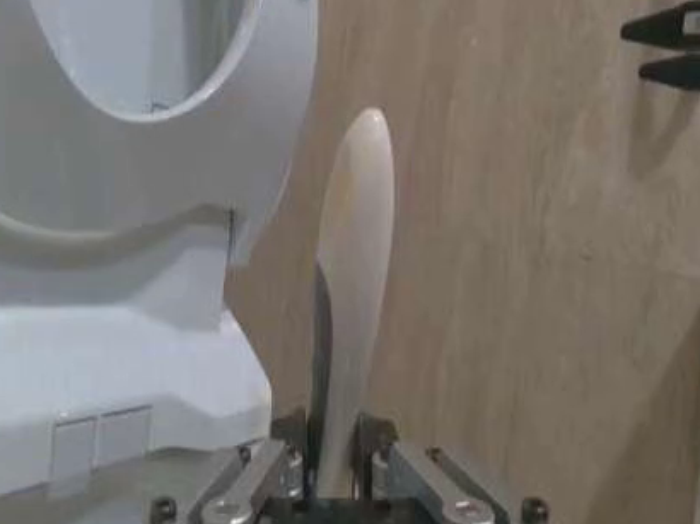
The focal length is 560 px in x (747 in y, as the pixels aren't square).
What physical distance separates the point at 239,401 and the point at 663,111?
1.753ft

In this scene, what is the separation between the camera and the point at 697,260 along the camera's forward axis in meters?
0.636

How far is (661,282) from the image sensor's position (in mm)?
649

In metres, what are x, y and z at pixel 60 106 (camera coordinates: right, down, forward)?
(-0.167, -0.067, 0.307)

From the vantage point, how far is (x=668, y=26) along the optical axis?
362mm

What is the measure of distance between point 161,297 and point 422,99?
0.452 m

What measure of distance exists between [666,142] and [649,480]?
28.9 centimetres

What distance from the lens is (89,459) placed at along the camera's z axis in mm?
363

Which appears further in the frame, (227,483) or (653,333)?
(653,333)

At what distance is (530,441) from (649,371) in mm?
148

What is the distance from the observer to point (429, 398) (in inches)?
29.04

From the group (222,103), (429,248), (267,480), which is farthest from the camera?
(429,248)

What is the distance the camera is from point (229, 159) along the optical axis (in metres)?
0.438

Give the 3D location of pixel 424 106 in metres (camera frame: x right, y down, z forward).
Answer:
(0.101, -0.160, 0.770)

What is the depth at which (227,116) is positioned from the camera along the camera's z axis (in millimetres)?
414

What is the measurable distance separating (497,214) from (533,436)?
0.697ft

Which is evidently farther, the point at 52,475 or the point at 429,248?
the point at 429,248

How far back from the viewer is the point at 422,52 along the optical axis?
2.536ft

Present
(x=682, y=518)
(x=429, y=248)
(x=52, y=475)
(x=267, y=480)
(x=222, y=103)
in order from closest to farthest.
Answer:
(x=267, y=480) → (x=52, y=475) → (x=222, y=103) → (x=682, y=518) → (x=429, y=248)

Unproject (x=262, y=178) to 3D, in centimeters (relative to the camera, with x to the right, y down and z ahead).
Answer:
(-7.7, -5.5, 48.1)

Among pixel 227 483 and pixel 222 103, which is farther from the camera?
pixel 222 103

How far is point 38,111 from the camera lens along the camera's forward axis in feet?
0.983

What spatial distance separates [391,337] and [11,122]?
546 millimetres
